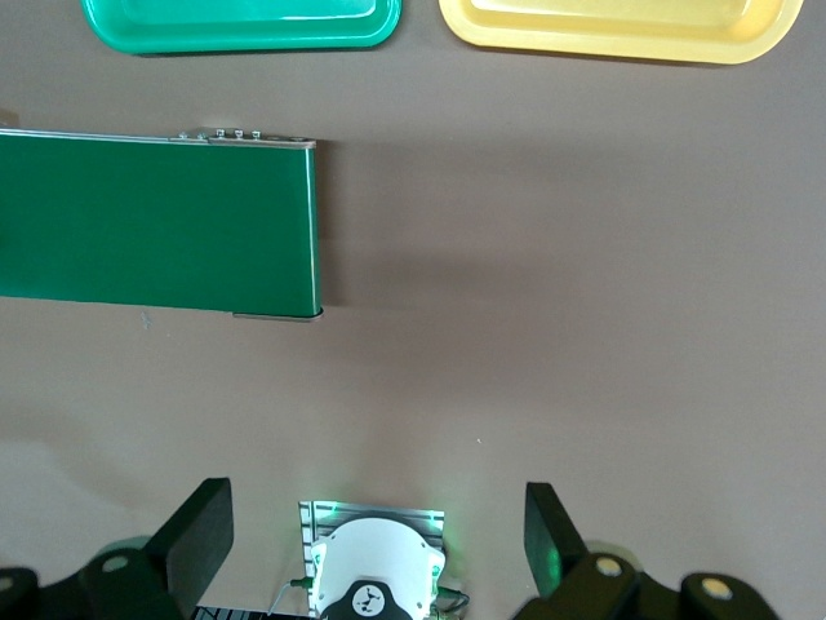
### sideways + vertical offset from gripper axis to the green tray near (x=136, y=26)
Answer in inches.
Left: 8.7 inches, up: 10.5 inches

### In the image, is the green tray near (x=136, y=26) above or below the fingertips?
Above

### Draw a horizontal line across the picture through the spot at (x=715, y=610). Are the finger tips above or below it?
Above

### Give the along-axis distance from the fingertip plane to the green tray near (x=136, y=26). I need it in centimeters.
28.4 centimeters

